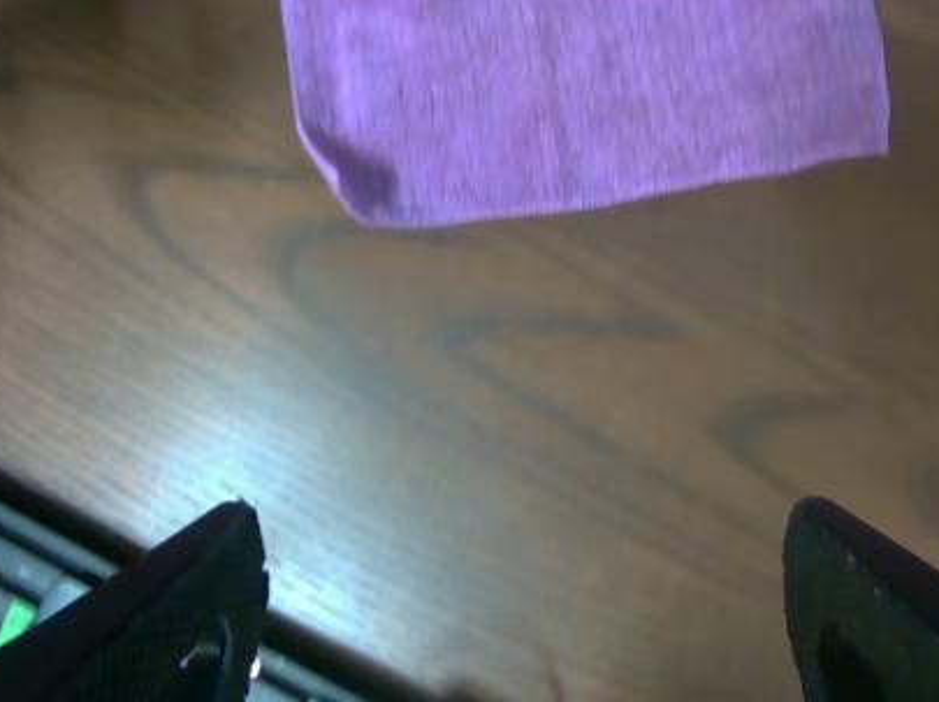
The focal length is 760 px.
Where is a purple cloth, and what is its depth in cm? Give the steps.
Position in the image: (585, 38)
Endpoints: (287, 51), (875, 16)
Span in the image = √((875 - 287)² + (51 - 16)²) = 589 px
Real span ≈ 29.6 cm
Depth = focal length × real span / span in the image = 760 × 29.6 / 589 = 38.2 cm
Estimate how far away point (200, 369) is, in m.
0.37
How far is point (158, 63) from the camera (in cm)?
39.8
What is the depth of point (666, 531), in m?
0.34
